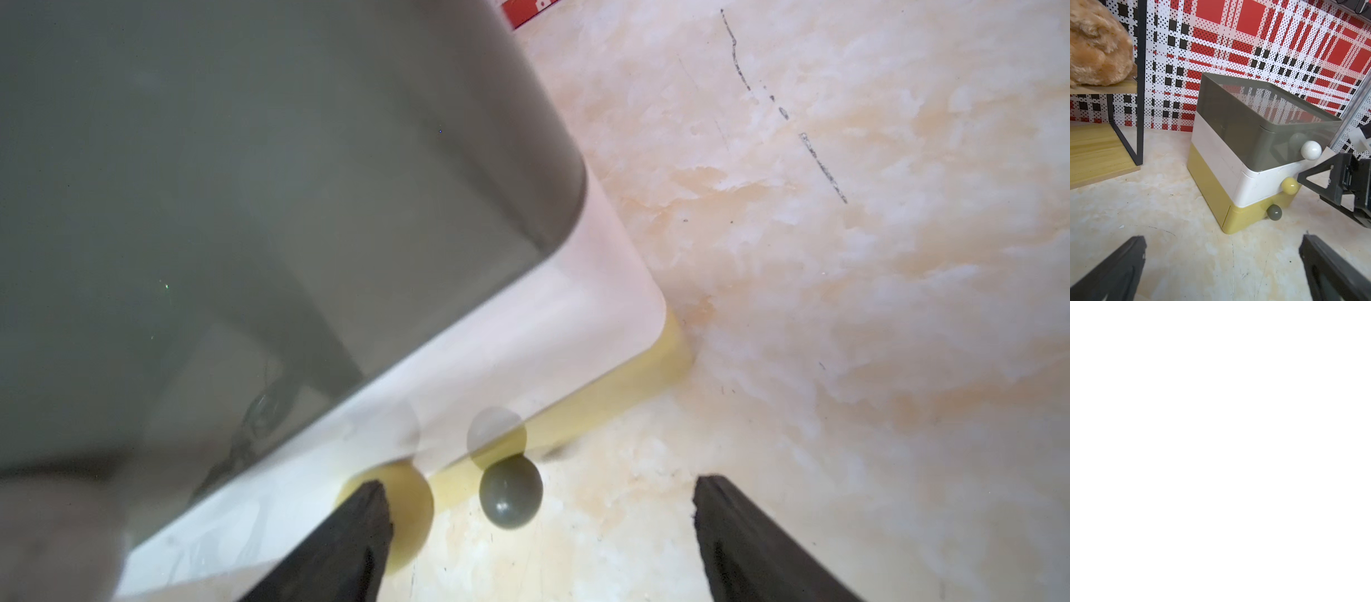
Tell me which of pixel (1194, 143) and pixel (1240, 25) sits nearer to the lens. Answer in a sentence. When pixel (1194, 143) and pixel (1240, 25) are compared by distance to the camera, the closer is pixel (1194, 143).
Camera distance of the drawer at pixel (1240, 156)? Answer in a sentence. The drawer at pixel (1240, 156) has a depth from the camera of 249 mm.
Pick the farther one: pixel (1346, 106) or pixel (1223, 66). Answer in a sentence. Of pixel (1346, 106) and pixel (1223, 66), the one sitting further away is pixel (1346, 106).
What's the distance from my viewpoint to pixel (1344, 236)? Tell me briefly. Pixel (1344, 236) is at a depth of 381 mm.
